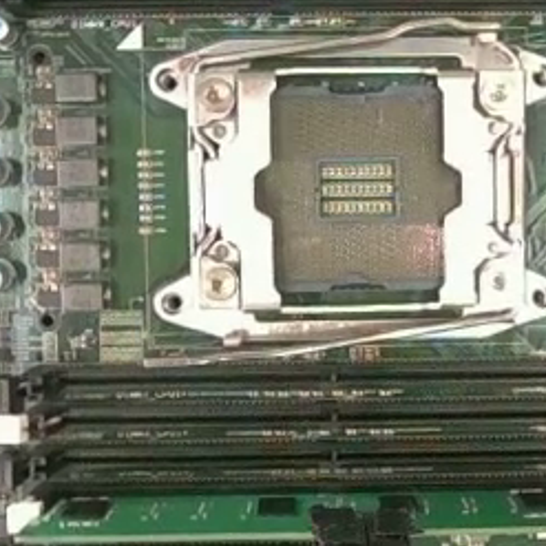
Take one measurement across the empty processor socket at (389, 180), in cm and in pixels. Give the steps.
Physical span ≈ 8.4 cm
Edges: (188, 189), (521, 175)
Apparent span = √((521 - 188)² + (189 - 175)²) = 333 px
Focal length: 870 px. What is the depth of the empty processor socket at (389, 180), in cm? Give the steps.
Depth = focal length · physical span / apparent span = 870 · 8.4 / 333 = 21.9 cm
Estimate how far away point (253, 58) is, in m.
0.217
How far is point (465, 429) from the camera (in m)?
0.226
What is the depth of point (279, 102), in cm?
21.9
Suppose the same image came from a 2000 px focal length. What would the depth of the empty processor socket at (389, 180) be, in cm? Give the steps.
Depth = focal length · physical span / apparent span = 2000 · 8.4 / 333 = 50.5 cm
